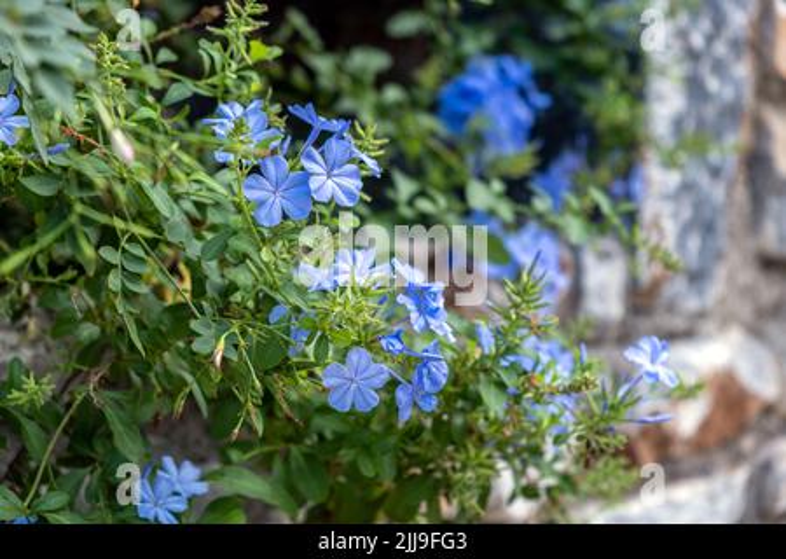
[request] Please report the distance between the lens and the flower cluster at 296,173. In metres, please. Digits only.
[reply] 0.669
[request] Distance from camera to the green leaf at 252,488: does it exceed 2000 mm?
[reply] no
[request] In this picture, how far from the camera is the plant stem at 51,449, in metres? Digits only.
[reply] 0.739
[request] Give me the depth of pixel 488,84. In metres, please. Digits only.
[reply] 1.025
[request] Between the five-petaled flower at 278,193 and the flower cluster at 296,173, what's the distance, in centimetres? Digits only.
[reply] 1.0
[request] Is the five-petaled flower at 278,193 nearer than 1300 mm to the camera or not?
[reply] yes
